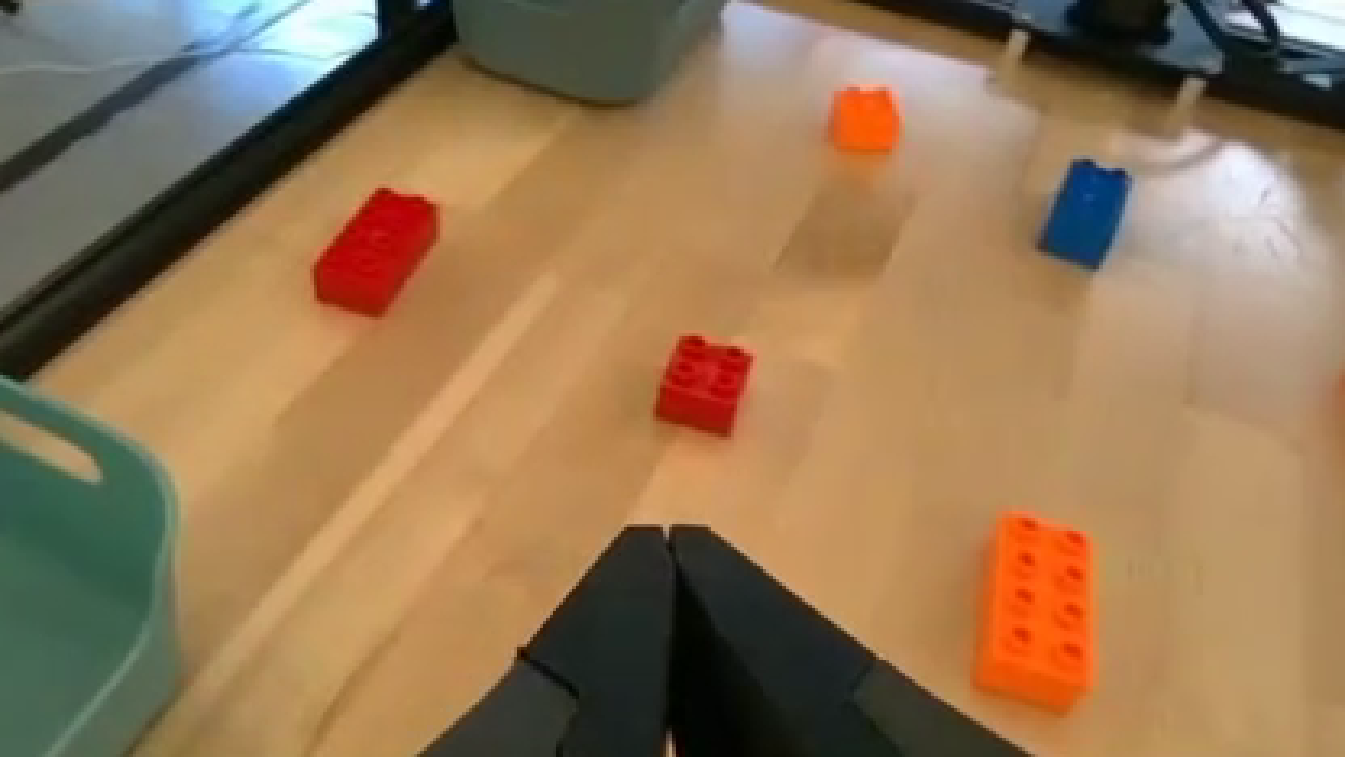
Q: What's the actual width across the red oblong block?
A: 38 millimetres
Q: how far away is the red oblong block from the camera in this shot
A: 466 millimetres
